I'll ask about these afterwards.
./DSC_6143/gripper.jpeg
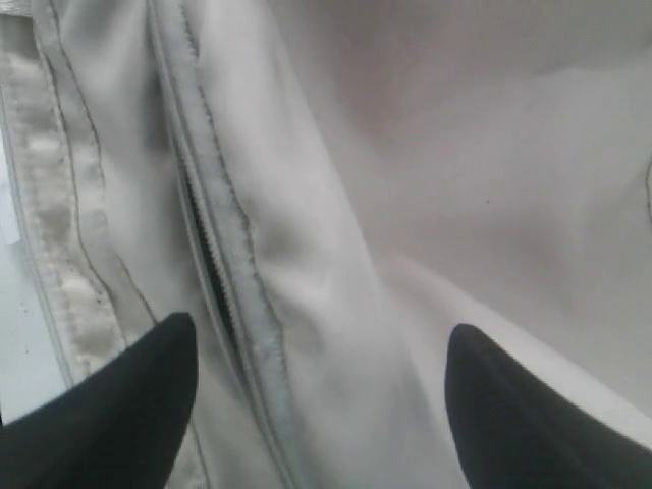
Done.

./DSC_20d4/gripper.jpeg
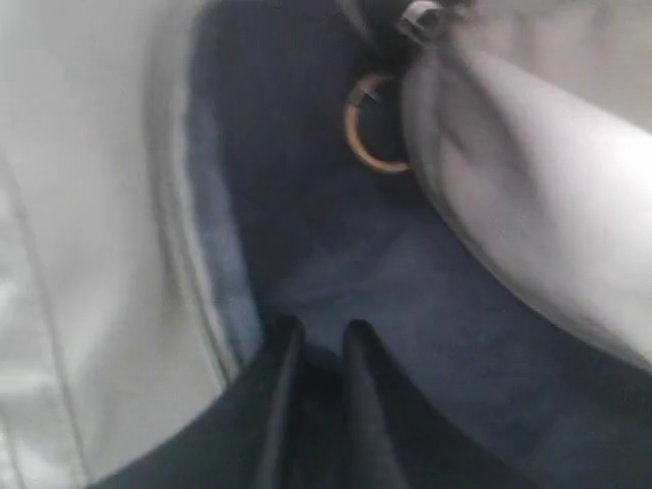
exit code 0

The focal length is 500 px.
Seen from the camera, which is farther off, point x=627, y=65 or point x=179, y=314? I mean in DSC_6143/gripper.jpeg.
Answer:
Point x=627, y=65 lies farther out.
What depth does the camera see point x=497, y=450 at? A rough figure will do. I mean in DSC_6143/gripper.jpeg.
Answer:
4 in, roughly.
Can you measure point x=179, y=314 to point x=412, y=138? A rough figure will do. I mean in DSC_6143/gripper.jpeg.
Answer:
Around 5 in.
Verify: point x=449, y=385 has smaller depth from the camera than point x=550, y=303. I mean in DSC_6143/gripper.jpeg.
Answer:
Yes
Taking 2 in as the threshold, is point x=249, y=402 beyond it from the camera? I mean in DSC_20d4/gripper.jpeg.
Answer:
Yes
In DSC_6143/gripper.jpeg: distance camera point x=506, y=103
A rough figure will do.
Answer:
It's 8 in away.
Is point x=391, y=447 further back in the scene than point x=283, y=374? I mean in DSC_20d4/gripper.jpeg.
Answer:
No
